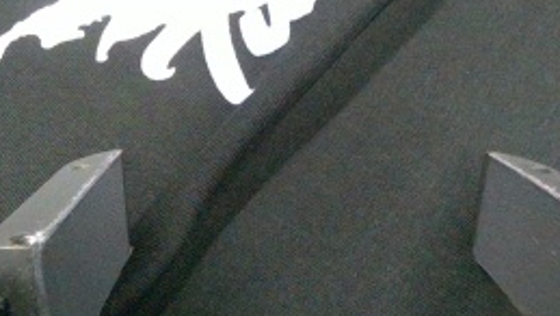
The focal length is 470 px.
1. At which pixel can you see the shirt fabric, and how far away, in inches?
(450, 50), 5.7 inches
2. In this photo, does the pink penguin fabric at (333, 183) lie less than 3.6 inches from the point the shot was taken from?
Pink penguin fabric not found.
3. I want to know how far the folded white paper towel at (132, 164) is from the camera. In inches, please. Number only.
Folded white paper towel not visible.
